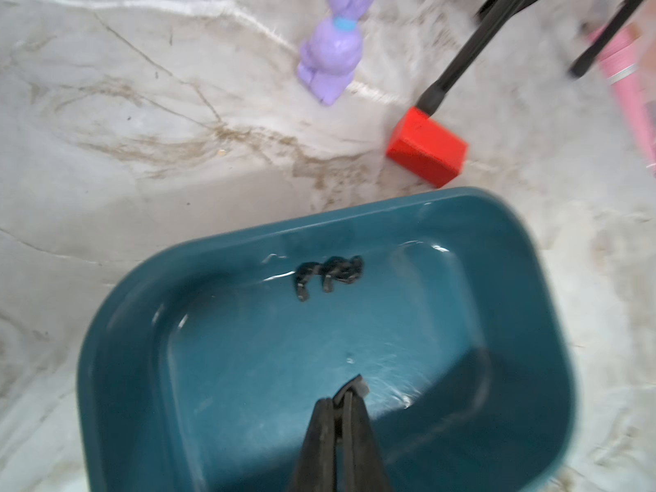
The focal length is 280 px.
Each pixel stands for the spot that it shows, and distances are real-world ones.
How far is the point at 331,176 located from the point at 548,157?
23.8 cm

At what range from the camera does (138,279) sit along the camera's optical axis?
0.12 meters

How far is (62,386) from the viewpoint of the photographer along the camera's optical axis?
0.15 metres

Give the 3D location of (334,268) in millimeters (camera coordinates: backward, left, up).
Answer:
(-189, -5, -15)

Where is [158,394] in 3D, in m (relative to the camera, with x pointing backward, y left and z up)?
(-0.152, 0.092, -0.076)

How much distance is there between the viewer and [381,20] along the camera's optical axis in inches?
9.87

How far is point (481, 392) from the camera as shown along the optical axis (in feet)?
0.66

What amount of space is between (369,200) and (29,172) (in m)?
0.21

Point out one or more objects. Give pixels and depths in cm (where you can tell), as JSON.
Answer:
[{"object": "small dark wing nut", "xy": [357, 385]}, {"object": "red block", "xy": [426, 146], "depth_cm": 20.6}]

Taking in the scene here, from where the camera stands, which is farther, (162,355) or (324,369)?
(324,369)

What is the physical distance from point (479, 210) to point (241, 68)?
0.627 ft

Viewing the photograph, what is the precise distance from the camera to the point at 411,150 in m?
0.21

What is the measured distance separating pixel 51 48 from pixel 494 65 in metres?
0.36

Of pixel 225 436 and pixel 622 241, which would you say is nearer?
pixel 225 436

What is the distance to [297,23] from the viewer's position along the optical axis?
0.23 meters

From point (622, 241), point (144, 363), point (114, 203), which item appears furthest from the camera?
point (622, 241)

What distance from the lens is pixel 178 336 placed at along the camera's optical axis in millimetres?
162

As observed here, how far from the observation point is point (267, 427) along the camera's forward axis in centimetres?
16.4
